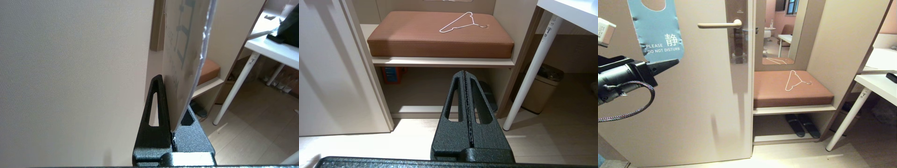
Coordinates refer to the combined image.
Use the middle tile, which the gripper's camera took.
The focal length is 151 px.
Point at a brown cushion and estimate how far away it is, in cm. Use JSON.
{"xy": [439, 37], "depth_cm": 69.7}
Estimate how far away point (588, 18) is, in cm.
34.6
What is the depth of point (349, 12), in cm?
47.3
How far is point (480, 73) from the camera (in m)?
1.258
